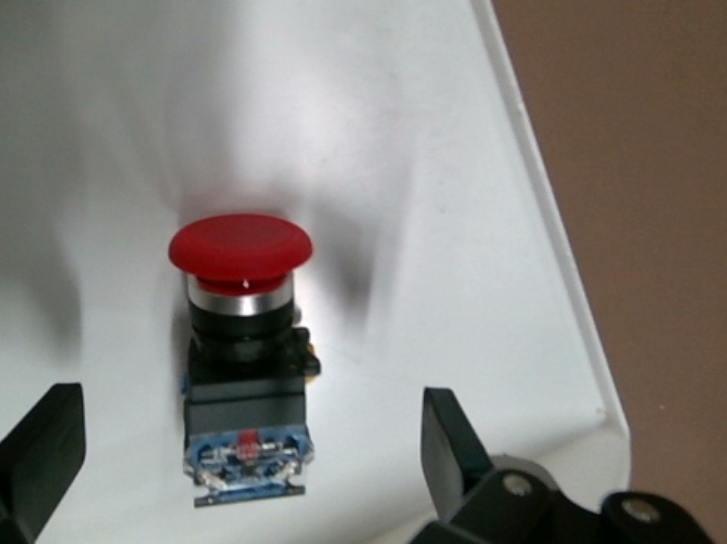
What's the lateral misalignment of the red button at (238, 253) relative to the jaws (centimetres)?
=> 0.6 cm left
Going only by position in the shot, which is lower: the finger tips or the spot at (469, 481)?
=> the spot at (469, 481)
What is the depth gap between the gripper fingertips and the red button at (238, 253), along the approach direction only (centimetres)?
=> 0.8 cm
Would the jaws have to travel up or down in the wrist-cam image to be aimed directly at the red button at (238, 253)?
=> up
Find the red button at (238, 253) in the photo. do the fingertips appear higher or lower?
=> lower
